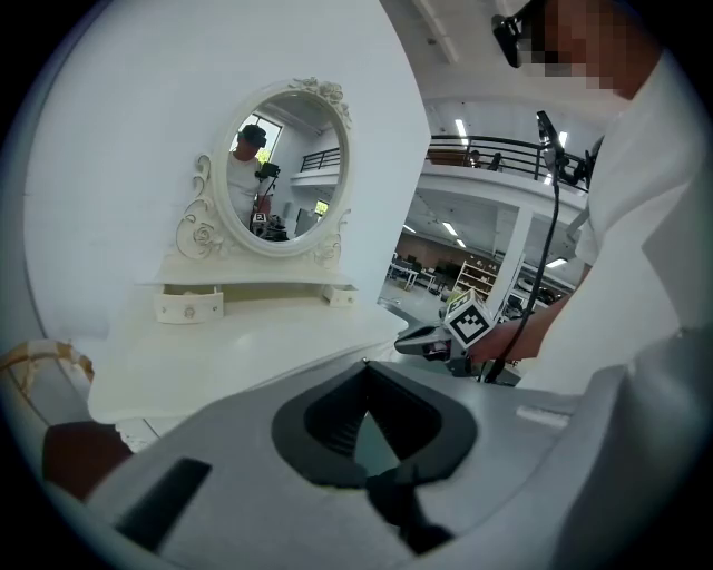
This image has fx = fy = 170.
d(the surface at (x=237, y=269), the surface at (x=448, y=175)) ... 337.6 centimeters.
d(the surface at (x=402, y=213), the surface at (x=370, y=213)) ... 36.2 centimeters.
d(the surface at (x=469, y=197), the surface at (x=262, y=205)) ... 315.0 centimeters.
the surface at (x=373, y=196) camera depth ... 87.1 centimeters.
